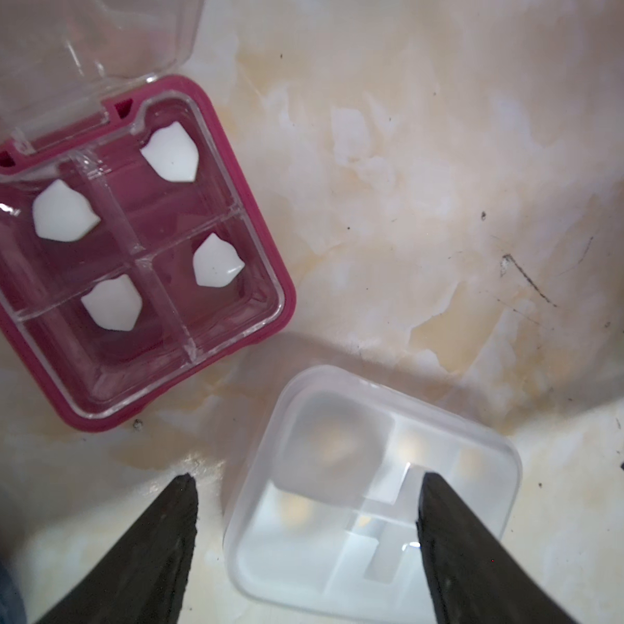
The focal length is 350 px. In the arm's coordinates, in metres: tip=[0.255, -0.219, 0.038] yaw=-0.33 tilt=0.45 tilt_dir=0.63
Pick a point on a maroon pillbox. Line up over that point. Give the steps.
Maroon pillbox: at (113, 254)
Spot straight below the gripper: (294, 482)
Error right in the picture ≈ -0.047 m
Error up in the picture ≈ 0.063 m
Picture right, in the arm's axes = (cos(yaw), sin(yaw)) = (cos(-0.33), sin(-0.33)) = (0.946, -0.324)
Picture up, in the arm's axes = (-sin(yaw), cos(yaw)) = (0.324, 0.946)
Move = error right × picture right + error up × picture up = -0.047 × (0.946, -0.324) + 0.063 × (0.324, 0.946) = (-0.024, 0.075) m
Goal = tip + move = (0.255, -0.219) + (-0.024, 0.075) = (0.231, -0.144) m
Length of the move = √((-0.024)² + 0.075²) = 0.079 m
Already lined up (within 0.02 m)? 0.079 ≥ 0.02, so no
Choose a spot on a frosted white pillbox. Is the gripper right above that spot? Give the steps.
Frosted white pillbox: at (368, 486)
Spot straight below the gripper: (294, 482)
Error right in the picture ≈ 0.024 m
Error up in the picture ≈ -0.005 m
Picture right, in the arm's axes = (cos(yaw), sin(yaw)) = (cos(-0.33), sin(-0.33)) = (0.946, -0.324)
Picture up, in the arm's axes = (-sin(yaw), cos(yaw)) = (0.324, 0.946)
Move = error right × picture right + error up × picture up = 0.024 × (0.946, -0.324) + (-0.005) × (0.324, 0.946) = (0.021, -0.013) m
Goal = tip + move = (0.255, -0.219) + (0.021, -0.013) = (0.276, -0.232) m
Length of the move = √(0.021² + (-0.013)²) = 0.025 m
Lined up (within 0.02 m)? 0.025 ≥ 0.02, so no
